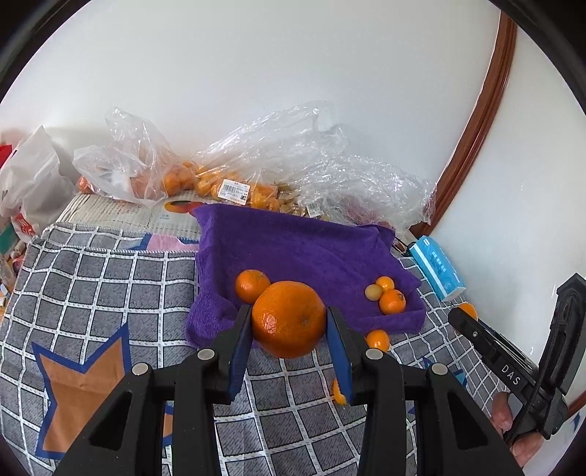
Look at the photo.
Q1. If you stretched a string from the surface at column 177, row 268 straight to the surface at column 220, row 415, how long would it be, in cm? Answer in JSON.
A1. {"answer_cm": 17.5}

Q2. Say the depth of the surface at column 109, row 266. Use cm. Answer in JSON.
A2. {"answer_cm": 21.4}

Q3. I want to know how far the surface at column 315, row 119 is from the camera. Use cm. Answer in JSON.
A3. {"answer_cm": 33.9}

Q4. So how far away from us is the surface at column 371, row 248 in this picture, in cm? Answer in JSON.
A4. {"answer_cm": 42.9}

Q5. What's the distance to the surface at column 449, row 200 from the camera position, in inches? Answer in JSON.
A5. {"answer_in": 23.9}

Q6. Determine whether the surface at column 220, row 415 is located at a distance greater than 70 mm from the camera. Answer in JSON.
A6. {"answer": true}

